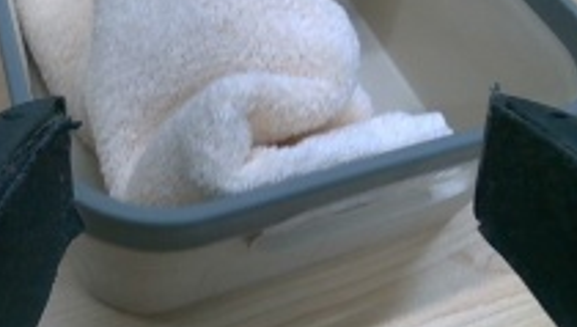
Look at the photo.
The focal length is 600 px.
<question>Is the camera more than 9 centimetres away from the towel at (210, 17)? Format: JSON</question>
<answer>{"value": true}</answer>
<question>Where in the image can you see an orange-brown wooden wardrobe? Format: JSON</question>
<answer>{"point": null}</answer>
